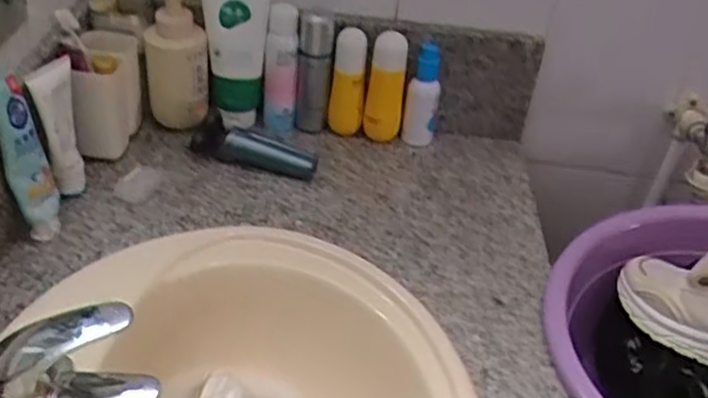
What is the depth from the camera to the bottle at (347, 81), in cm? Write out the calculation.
Edges: (355, 27), (341, 136)
Real span parallel to the image plane ≈ 14.4 cm
Apparent span = √((355 - 341)² + (136 - 27)²) = 110 px
Focal length ≈ 730 px
Distance = focal length · real span / apparent span = 730 · 14.4 / 110 = 95.6 cm
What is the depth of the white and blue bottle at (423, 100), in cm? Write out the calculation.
Edges: (431, 41), (415, 146)
Real span parallel to the image plane ≈ 14.4 cm
Apparent span = √((431 - 415)² + (146 - 41)²) = 106 px
Distance = focal length · real span / apparent span = 730 · 14.4 / 106 = 99.2 cm
